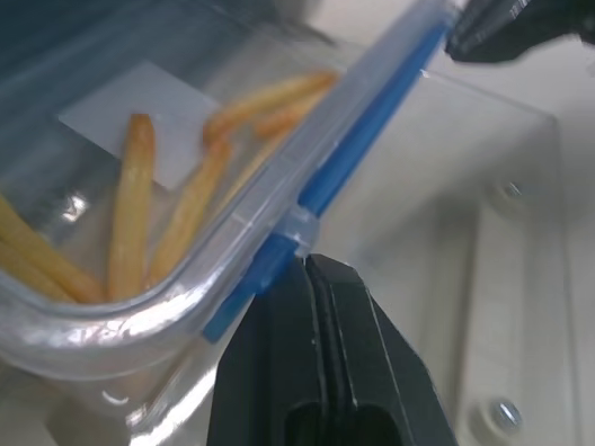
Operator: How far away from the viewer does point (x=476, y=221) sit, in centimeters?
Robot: Around 19.5 centimeters
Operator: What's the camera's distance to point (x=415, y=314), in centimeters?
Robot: Around 16.2 centimeters
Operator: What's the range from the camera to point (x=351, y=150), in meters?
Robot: Around 0.110 meters
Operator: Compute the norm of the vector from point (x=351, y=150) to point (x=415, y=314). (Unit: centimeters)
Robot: Around 7.9 centimeters
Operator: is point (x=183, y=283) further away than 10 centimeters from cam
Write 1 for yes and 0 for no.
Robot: 0
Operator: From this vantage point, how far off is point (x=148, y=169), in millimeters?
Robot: Around 155 millimeters
